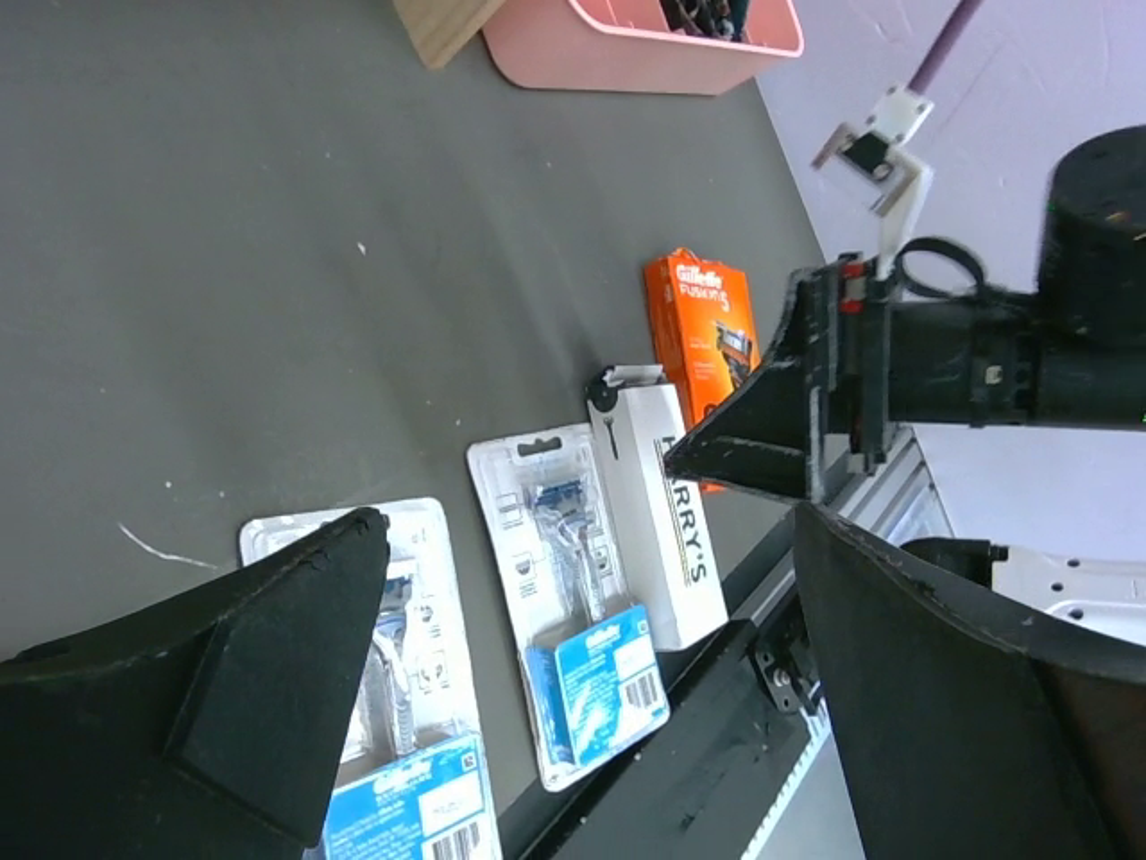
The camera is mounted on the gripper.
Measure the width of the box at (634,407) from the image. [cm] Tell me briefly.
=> 6.0 centimeters
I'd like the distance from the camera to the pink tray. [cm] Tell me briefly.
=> That's 45.0 centimeters.
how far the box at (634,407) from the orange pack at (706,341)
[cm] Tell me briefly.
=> Somewhere around 11.9 centimeters.
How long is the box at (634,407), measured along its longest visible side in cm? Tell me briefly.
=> It comes to about 17.9 centimeters.
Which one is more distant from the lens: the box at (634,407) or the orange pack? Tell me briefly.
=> That would be the orange pack.
